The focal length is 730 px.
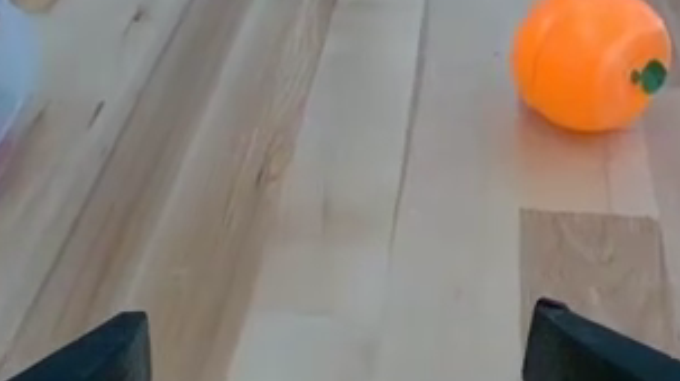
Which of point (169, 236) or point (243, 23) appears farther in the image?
point (243, 23)

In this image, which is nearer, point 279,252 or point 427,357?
point 427,357

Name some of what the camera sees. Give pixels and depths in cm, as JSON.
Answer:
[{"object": "orange fruit", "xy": [591, 57], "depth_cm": 27.4}]

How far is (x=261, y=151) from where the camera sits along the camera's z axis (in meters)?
0.30

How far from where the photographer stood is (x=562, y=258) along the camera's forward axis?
26.0cm

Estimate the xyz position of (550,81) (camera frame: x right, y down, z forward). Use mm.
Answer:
(78, -41, 283)

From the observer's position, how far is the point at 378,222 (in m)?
0.27

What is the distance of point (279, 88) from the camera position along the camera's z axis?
0.34m

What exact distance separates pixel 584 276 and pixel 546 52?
0.09 meters

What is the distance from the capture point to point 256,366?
232mm

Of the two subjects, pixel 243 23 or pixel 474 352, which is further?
pixel 243 23

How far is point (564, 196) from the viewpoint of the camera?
0.28m

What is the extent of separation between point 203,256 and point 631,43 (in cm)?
17.3

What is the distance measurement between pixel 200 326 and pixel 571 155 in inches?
6.23

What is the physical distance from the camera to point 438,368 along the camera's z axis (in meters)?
0.23

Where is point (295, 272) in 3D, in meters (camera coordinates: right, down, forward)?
(-0.017, 0.029, 0.259)

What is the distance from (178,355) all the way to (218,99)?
0.444ft

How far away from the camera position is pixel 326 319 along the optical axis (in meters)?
0.24
